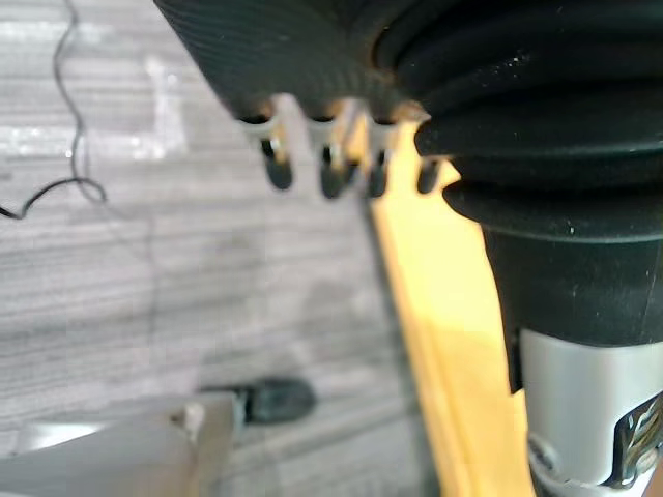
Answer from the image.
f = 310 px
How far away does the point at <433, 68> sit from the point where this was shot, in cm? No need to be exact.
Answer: 6
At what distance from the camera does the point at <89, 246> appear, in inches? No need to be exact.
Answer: 20
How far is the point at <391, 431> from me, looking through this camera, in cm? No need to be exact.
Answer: 54
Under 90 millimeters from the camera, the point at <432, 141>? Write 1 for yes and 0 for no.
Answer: 1
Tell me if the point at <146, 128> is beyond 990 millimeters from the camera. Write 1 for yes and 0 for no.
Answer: 0
